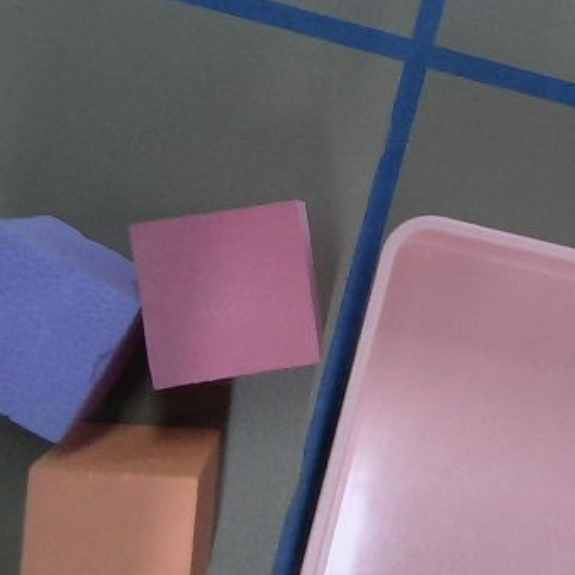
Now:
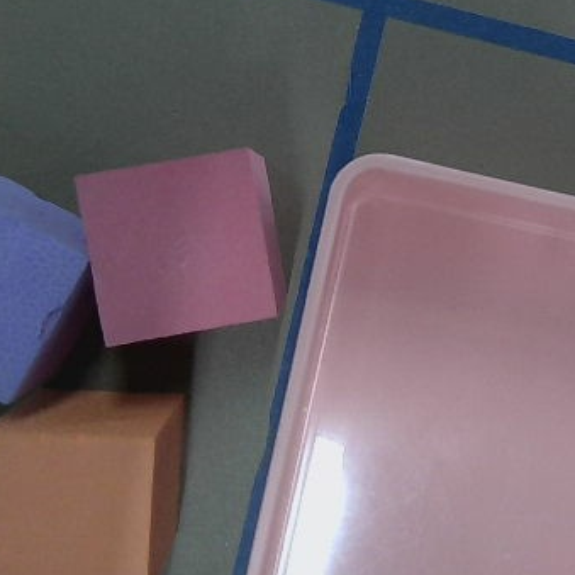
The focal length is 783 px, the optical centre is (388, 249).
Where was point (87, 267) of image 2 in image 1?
[138, 312]
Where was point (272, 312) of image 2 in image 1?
[314, 359]
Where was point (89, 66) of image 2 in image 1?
[137, 112]
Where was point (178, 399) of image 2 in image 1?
[216, 435]
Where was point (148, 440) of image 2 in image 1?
[190, 478]
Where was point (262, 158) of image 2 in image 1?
[304, 205]
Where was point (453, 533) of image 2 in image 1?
[480, 571]
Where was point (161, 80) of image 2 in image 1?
[207, 126]
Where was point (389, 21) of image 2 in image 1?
[429, 72]
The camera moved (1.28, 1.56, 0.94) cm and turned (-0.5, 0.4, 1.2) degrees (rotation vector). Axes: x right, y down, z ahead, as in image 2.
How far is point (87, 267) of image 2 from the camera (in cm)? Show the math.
In image 1: (138, 312)
Lens distortion: small
Without the rotation = (138, 312) rotated by (0.5, -0.4, -1.2) degrees = (133, 311)
Parallax in x = 133 − 87 = 46 px
Pixels from centre = 133 − 388 = -255 px
Depth = (focal length × move right − pixels from centre × move ahead) ÷ parallax = (783 × 1.28 − (-255) × 0.94) ÷ 46 = (1002.24 − (-239.7)) ÷ 46 = 1241.94 ÷ 46 = 27.0 cm
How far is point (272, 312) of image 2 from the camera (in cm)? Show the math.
In image 1: (314, 359)
Lens distortion: small
Without the rotation = (314, 359) rotated by (0.5, -0.4, -1.2) degrees = (311, 354)
Parallax in y = 354 − 312 = 42 px
Pixels from centre = 354 − 249 = 105 px
Depth = (focal length × move down − pixels from centre × move ahead) ÷ parallax = (783 × 1.56 − 105 × 0.94) ÷ 42 = (1221.48 − 98.7) ÷ 42 = 1122.78 ÷ 42 = 26.7 cm
